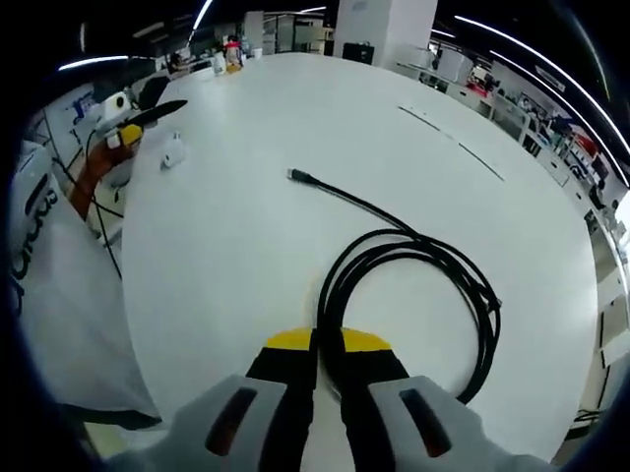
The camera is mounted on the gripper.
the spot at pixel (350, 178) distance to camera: 22.6cm
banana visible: no
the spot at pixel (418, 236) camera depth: 18.2cm
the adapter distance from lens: 21.3cm
